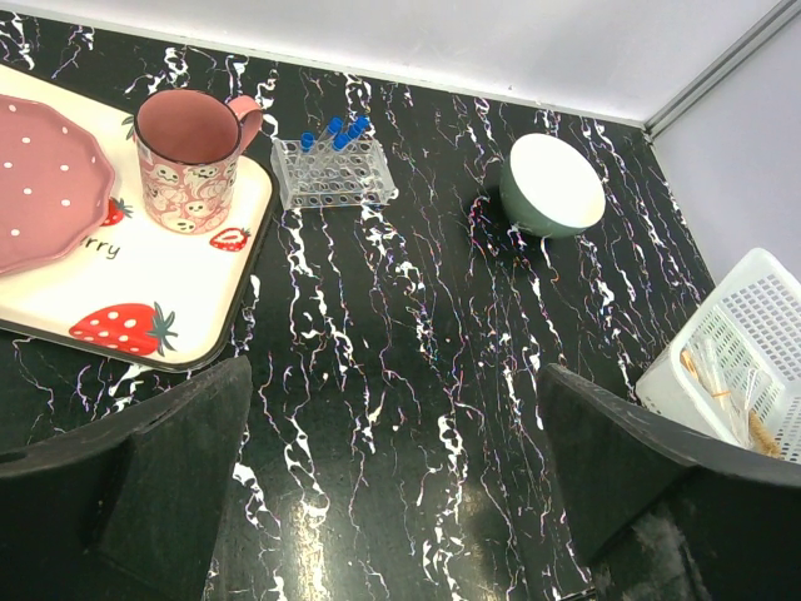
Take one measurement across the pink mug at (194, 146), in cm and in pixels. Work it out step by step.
Real size ≈ 13.7 cm
Edge pixels: (185, 233), (201, 93)
Apparent size = √((201 - 185)² + (233 - 93)²) = 141 px
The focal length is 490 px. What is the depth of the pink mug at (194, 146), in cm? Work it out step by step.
Distance = focal length · real size / apparent size = 490 · 13.7 / 141 = 47.6 cm
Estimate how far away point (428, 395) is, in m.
0.54
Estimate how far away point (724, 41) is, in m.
0.83
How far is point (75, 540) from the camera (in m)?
0.07
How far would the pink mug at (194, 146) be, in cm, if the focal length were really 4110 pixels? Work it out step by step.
Distance = focal length · real size / apparent size = 4110 · 13.7 / 141 = 399.3 cm
